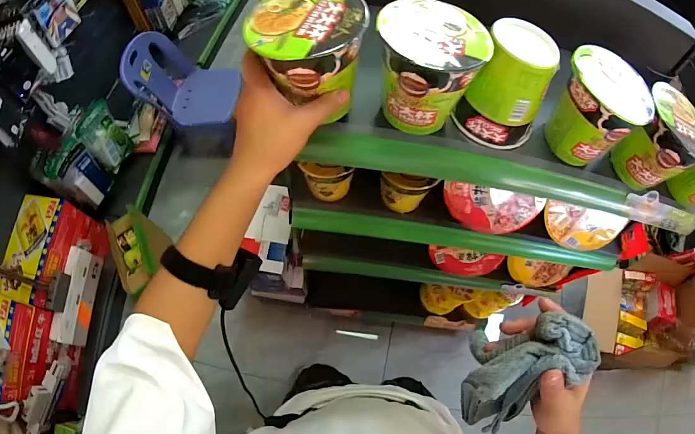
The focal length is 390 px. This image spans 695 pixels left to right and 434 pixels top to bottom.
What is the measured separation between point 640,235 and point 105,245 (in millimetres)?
1736

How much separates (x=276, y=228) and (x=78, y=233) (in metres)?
0.83

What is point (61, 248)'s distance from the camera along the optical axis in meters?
1.11

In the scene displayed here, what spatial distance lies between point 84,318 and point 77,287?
4.80 inches

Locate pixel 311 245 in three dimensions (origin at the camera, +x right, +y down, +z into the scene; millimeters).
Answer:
(-90, 69, 951)

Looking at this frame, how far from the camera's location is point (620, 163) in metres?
0.45

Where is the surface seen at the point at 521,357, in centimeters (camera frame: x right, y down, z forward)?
(15.1, 11.8, 29.4)

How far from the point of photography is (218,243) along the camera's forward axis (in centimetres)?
36.1

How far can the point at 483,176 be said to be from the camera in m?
0.52

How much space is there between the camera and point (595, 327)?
42.62 inches

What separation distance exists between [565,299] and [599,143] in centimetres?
133.2

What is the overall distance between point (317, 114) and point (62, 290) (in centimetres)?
122.0

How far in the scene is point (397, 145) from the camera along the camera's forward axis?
19.31 inches

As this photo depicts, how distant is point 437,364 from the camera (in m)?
1.35

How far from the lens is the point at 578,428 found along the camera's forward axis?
31.2 cm

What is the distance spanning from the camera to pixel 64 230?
43.93 inches

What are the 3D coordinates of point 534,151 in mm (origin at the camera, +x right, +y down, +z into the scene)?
(253, -95, 482)
